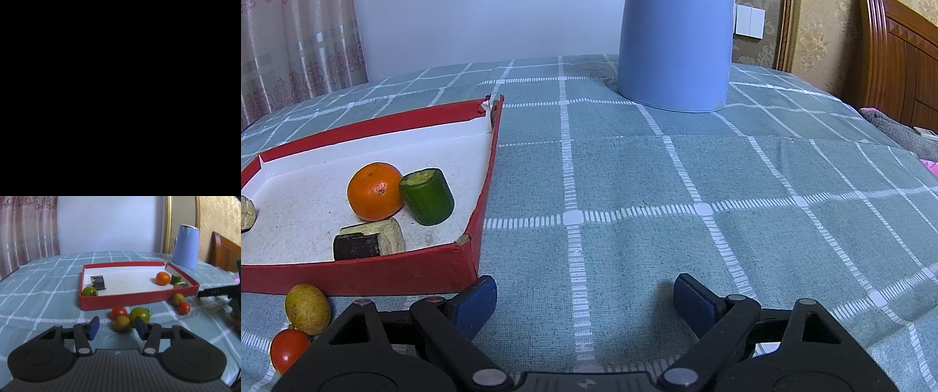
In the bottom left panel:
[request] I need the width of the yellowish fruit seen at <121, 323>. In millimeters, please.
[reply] 29 mm
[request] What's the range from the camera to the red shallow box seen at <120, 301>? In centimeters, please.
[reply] 21.6 cm
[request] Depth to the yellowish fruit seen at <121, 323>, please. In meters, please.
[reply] 0.161 m
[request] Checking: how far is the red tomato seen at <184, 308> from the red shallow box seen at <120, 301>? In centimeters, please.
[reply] 13.2 cm
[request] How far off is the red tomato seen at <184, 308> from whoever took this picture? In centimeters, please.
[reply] 19.8 cm
